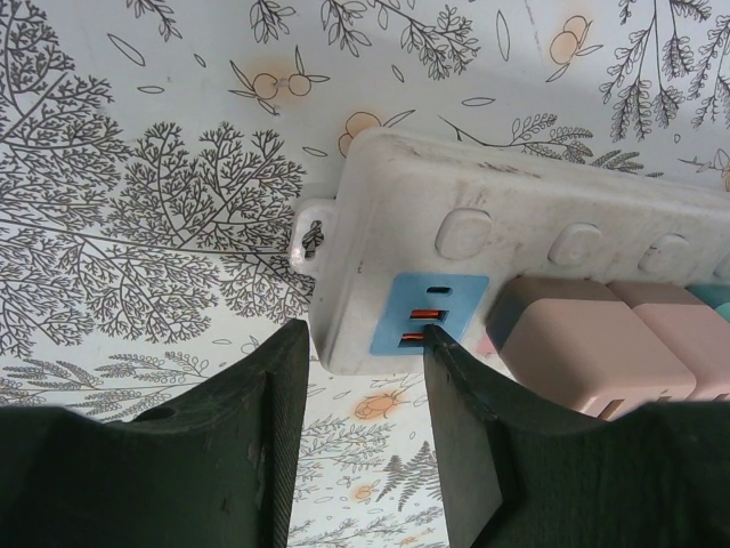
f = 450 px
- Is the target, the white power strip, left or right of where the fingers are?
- right
